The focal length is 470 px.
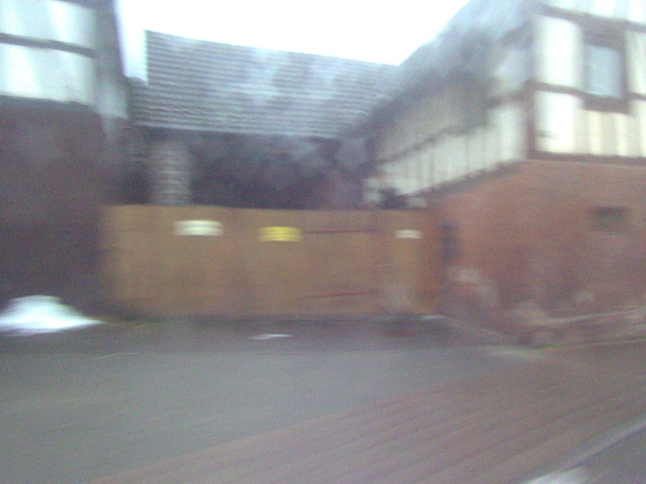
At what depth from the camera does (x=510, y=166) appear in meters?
7.26

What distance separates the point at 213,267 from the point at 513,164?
519 cm

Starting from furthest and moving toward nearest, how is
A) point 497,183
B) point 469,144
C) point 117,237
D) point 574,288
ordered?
point 469,144, point 117,237, point 497,183, point 574,288

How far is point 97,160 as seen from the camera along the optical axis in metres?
7.82

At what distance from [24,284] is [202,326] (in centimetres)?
277

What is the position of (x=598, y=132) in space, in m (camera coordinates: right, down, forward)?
(4.23, -1.61, 7.17)

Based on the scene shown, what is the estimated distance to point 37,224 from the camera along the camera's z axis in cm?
756

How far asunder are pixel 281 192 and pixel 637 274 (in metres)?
12.3

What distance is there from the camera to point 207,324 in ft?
26.2

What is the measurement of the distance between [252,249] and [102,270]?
2.43 meters

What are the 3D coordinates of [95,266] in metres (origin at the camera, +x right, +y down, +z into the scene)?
(-3.69, 0.38, 7.83)

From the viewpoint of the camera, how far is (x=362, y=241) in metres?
8.94

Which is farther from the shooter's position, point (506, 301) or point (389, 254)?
point (389, 254)

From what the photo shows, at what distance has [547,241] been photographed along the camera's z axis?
22.4 feet

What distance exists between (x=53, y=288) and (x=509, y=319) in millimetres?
7150

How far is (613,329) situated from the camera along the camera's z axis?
7.18 m

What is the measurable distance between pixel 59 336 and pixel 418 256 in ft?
20.3

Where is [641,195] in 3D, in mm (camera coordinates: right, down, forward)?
(5025, -705, 7345)

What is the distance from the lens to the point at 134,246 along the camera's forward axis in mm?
7998

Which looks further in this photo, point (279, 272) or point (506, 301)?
point (279, 272)

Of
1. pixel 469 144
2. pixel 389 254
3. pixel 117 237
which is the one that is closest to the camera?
pixel 117 237

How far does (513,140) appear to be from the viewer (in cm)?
728

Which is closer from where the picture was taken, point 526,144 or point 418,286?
point 526,144
